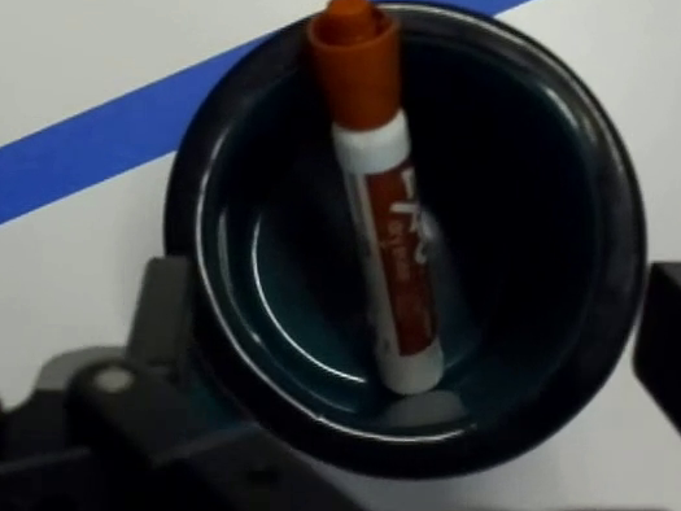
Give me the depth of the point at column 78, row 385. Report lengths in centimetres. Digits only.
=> 11.5
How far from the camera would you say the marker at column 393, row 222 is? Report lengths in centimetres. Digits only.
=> 22.6
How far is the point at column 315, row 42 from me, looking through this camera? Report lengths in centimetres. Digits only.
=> 19.5
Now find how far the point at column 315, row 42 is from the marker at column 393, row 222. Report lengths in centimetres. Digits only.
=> 5.0
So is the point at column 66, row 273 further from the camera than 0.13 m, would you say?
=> Yes
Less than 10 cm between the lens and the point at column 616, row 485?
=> No
